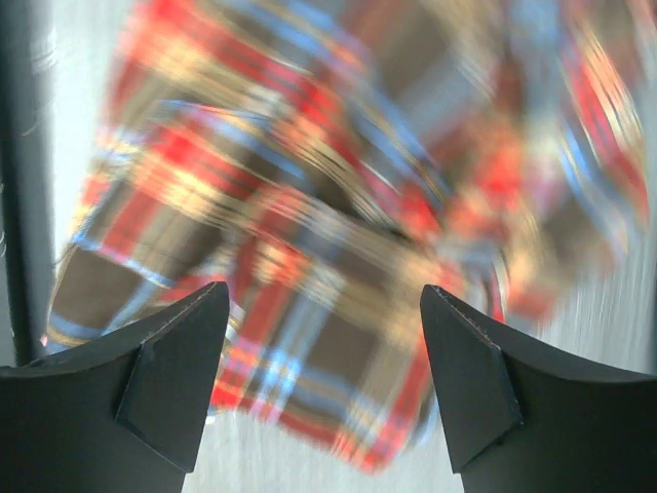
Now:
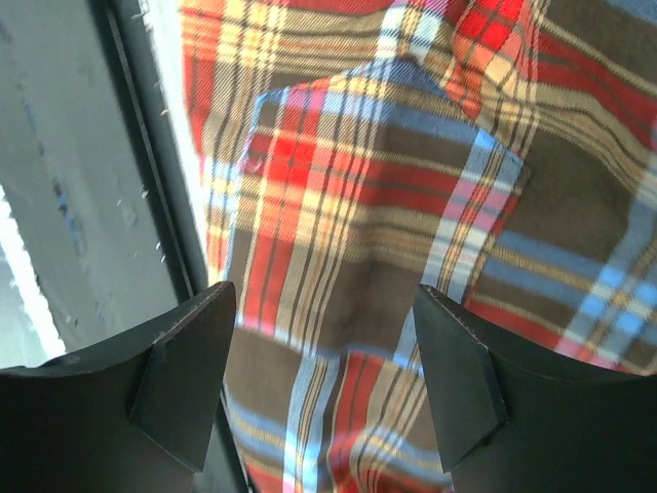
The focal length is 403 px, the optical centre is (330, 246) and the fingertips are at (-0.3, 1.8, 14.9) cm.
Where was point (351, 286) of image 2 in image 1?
[205, 241]
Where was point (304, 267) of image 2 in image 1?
[169, 221]
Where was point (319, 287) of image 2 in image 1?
[177, 237]
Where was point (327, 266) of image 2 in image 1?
[189, 225]
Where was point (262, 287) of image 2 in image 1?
[127, 227]
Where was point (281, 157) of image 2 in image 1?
[177, 146]
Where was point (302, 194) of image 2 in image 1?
[185, 174]
